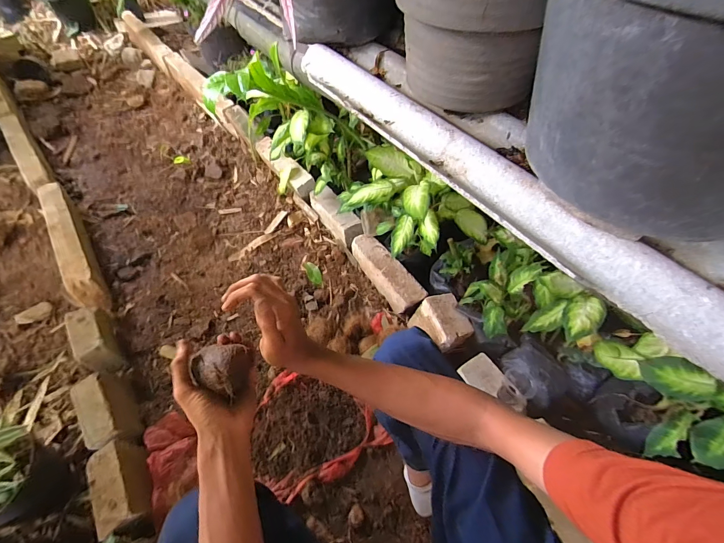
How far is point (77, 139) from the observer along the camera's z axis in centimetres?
166.0

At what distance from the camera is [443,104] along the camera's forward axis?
0.434m

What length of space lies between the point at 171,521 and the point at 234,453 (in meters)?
0.110

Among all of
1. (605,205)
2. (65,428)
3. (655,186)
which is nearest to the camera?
(655,186)

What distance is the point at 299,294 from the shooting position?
115.1 centimetres

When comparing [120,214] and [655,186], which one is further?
[120,214]

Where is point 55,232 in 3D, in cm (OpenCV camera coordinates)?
(-102.4, -13.0, 117.1)

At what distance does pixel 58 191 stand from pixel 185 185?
0.420 meters

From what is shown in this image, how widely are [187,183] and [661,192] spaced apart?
1615mm

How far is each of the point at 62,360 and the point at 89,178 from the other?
2.790ft

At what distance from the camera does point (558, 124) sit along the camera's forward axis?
0.898 ft

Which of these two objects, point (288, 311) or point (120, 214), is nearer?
point (288, 311)

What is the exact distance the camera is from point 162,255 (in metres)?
1.294

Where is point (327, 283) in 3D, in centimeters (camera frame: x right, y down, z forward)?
(-11.5, 3.9, 117.8)

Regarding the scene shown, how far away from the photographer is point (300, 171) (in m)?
1.285

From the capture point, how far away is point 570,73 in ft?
0.795

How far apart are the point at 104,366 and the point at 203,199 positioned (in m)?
0.746

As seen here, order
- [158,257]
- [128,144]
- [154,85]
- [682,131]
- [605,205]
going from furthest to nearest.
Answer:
[154,85]
[128,144]
[158,257]
[605,205]
[682,131]

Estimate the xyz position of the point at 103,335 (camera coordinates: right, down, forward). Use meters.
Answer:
(-0.721, 0.178, 0.978)

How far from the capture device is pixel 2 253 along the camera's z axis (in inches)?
51.48

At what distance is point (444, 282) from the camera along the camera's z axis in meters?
1.038

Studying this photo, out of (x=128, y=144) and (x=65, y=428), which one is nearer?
(x=65, y=428)

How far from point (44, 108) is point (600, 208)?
2.419 metres
